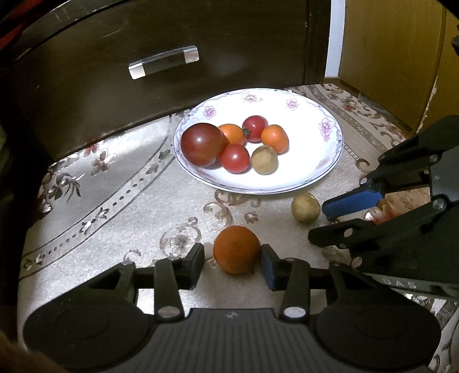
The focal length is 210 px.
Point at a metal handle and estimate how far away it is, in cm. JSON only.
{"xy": [180, 56], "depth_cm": 21.7}
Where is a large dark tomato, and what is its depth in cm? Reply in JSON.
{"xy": [203, 141], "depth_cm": 18.5}
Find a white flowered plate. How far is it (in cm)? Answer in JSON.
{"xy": [313, 131], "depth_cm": 23.0}
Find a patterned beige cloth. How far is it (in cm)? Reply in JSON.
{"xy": [120, 200], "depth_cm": 21.2}
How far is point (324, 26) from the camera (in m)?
0.235
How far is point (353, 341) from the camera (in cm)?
4.1
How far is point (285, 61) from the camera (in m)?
0.279
